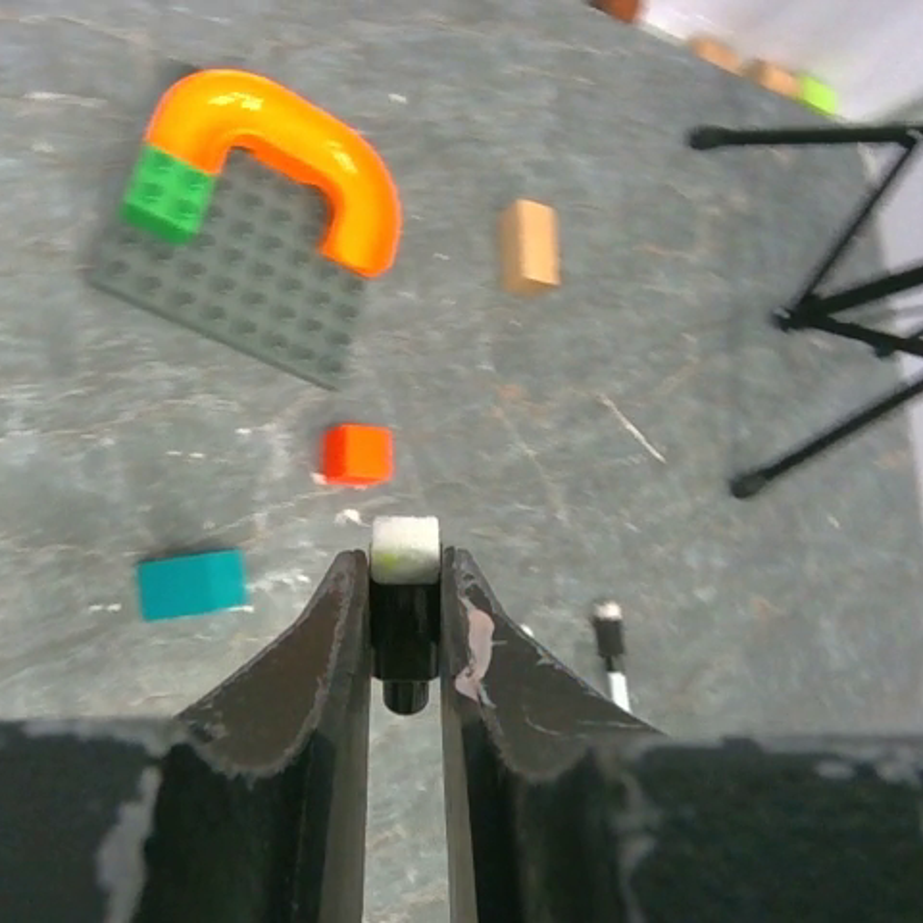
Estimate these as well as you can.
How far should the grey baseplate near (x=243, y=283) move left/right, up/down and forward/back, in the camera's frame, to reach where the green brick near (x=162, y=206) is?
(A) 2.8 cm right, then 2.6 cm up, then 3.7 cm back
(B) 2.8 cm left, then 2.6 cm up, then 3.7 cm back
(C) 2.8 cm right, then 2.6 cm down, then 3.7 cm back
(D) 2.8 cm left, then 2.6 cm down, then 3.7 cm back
B

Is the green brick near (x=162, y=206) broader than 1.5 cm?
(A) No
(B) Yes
B

